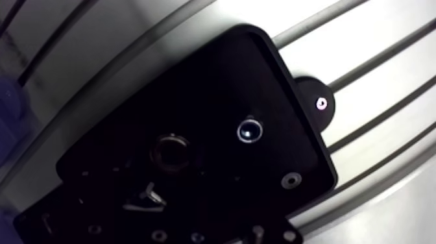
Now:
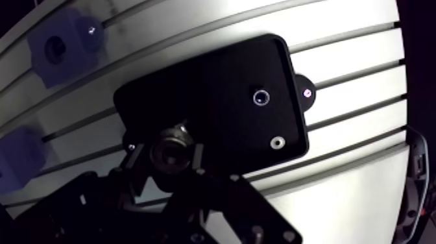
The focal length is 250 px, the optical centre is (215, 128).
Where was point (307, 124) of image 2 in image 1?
[329, 145]
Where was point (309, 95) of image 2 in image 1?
[324, 105]
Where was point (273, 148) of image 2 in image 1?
[287, 189]
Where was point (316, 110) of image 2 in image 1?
[339, 121]
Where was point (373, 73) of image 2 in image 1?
[407, 44]
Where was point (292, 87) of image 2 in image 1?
[295, 100]
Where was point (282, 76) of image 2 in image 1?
[276, 87]
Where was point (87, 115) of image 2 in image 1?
[47, 190]
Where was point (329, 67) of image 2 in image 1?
[345, 52]
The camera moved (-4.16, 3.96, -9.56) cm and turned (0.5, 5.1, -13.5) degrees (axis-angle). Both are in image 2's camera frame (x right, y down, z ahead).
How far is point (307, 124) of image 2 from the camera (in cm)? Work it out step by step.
Match in image 1: (329, 145)
Lens distortion: too large to triangulate
Depth ≈ 29.3 cm
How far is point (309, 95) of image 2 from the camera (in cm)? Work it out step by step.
Match in image 1: (324, 105)
Lens distortion: too large to triangulate
Depth ≈ 26.6 cm
